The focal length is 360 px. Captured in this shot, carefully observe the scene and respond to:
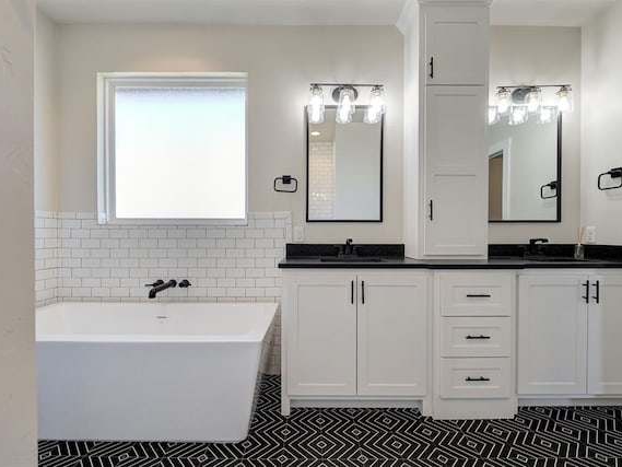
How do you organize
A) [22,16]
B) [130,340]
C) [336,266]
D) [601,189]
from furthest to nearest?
1. [601,189]
2. [336,266]
3. [130,340]
4. [22,16]

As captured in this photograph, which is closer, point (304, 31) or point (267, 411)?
point (267, 411)

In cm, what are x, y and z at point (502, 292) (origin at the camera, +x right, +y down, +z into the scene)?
(114, 35, 214)

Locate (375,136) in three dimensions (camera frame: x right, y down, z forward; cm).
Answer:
(49, -74, 272)

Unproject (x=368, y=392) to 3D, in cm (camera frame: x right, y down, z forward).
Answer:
(35, 96, 218)

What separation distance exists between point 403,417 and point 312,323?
0.79 m

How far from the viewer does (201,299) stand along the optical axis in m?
2.74

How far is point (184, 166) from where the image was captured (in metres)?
2.87

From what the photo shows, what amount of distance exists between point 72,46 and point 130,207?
1.27 metres

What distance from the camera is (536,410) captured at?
2234mm

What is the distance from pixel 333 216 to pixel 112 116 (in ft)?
6.29

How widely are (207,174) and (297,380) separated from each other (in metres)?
1.70

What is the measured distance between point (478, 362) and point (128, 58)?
3.23 meters

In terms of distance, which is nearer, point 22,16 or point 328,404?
point 22,16

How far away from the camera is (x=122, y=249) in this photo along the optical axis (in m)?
2.74

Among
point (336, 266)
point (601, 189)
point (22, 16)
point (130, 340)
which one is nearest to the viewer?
point (22, 16)

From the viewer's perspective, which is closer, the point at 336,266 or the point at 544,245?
the point at 336,266

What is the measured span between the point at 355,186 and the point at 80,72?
227cm

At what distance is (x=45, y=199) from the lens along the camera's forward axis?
2621mm

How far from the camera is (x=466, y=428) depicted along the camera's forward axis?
6.77ft

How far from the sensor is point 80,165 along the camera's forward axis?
9.01 feet

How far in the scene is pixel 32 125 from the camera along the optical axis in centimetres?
51

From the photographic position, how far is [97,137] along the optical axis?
2748 millimetres
